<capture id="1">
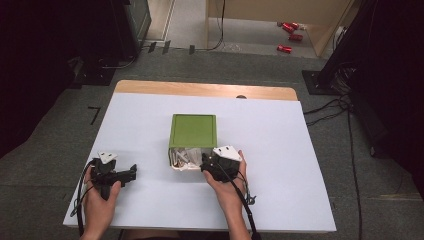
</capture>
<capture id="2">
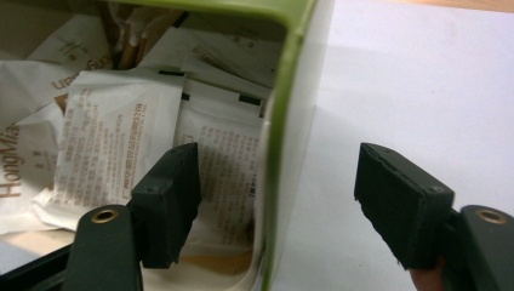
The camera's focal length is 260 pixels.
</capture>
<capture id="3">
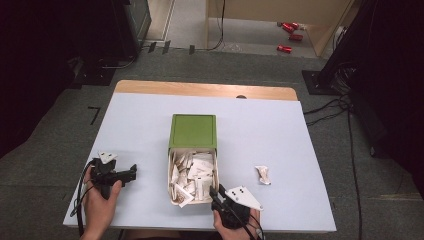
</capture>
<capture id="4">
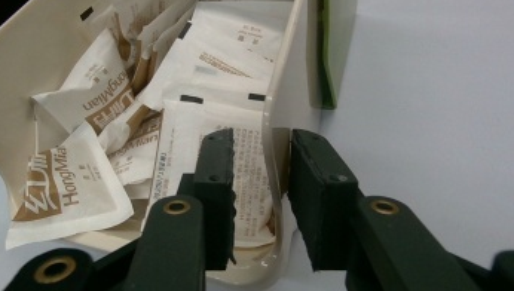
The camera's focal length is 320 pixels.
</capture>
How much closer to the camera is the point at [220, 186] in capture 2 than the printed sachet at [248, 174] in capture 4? 2.1 cm
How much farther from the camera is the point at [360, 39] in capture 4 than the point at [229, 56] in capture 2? 13.8 cm
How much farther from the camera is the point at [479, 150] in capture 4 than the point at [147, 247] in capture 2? 11.7 cm
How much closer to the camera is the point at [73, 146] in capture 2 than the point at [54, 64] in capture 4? 6.1 cm
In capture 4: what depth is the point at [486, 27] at 24.1 cm
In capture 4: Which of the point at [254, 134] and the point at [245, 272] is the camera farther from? the point at [254, 134]
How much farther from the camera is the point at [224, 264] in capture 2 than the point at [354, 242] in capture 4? 2.5 cm
